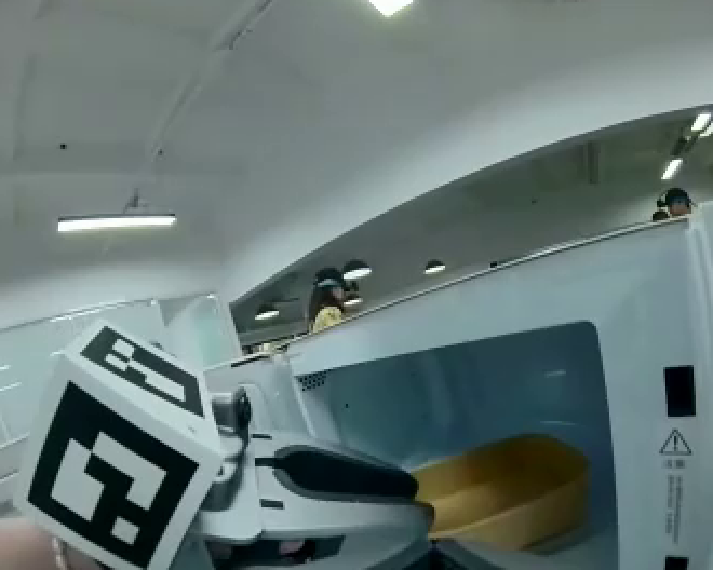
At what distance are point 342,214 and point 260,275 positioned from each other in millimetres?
1487

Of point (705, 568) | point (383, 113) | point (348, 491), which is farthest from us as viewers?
point (383, 113)

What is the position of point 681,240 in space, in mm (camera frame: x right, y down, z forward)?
(110, -24, 83)

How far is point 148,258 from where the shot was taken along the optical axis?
4.218 m

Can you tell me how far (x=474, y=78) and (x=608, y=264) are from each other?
10.287ft

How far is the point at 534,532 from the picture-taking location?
0.167m

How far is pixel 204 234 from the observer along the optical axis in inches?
187.74

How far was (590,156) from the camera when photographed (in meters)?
4.471

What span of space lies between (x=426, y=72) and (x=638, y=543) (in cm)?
343.6

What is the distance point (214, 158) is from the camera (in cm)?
390.8

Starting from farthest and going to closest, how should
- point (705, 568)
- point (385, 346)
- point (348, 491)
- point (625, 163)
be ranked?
point (625, 163) > point (385, 346) > point (348, 491) > point (705, 568)

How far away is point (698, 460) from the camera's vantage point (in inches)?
2.87

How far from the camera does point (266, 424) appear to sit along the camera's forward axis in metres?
0.300

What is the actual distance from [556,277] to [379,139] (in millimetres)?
3303

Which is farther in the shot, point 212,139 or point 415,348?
point 212,139

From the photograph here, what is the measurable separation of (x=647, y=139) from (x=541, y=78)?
11.107ft

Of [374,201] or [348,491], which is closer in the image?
[348,491]

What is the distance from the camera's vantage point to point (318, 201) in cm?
360.8

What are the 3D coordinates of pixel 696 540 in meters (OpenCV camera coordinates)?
(0.148, 0.105, 0.064)

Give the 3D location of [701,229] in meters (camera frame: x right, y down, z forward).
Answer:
(0.103, -0.025, 0.070)

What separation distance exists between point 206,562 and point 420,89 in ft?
11.108

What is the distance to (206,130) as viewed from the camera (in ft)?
11.407
